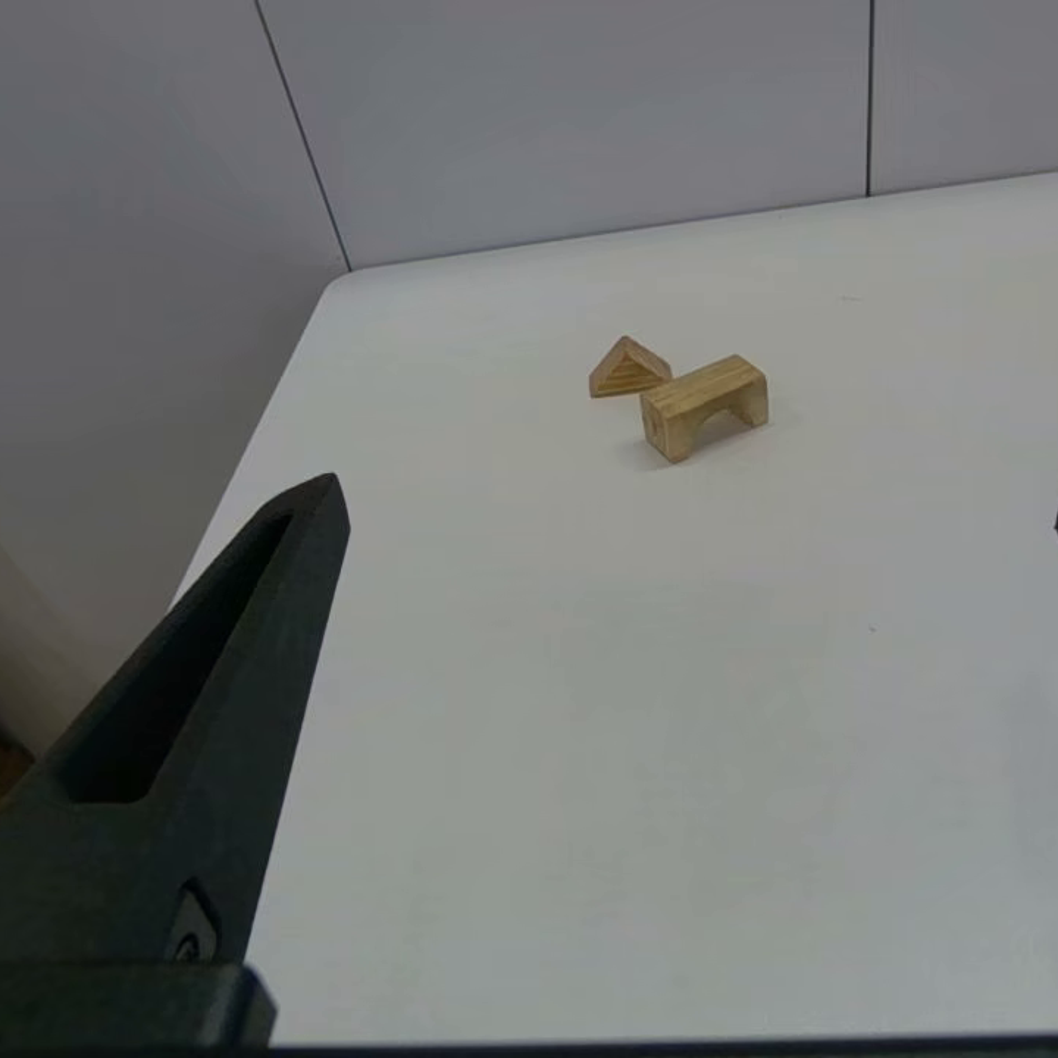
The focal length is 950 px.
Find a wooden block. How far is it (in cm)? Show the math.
Pixel: (722, 387)
Edge pixels: (646, 432), (765, 383)
Size in pixels = sqrt((765 - 646)^2 + (432 - 383)^2) = 129 px
Physical size: about 6.6 cm
Distance = focal length * physical size / size in pixels = 950 * 6.6 / 129 = 48.6 cm
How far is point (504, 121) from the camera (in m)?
0.664
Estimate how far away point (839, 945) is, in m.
0.291
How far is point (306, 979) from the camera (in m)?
0.305
